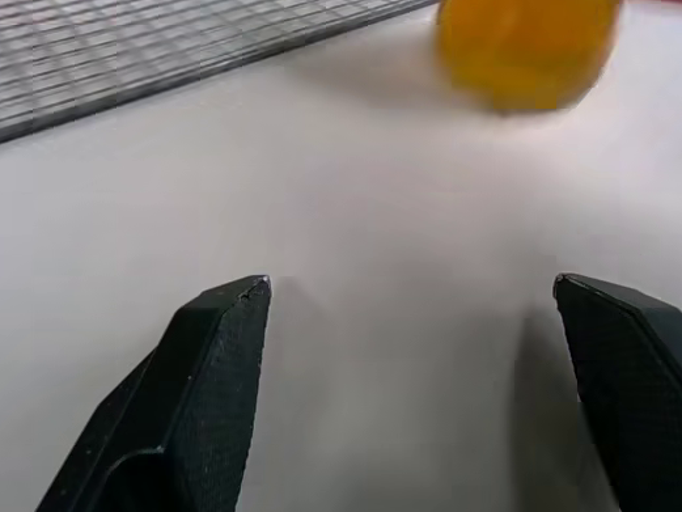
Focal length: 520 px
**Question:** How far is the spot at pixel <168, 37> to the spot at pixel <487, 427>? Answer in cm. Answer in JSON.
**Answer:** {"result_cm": 16.9}

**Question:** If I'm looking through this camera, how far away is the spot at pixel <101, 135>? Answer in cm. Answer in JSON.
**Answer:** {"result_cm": 14.6}

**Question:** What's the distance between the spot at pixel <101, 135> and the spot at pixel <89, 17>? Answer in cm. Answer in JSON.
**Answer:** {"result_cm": 8.4}

